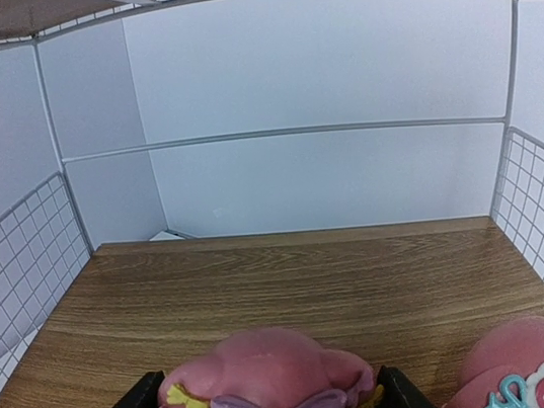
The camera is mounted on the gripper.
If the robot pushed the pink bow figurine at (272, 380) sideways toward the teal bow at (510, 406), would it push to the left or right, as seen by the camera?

right

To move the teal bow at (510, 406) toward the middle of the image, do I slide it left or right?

left

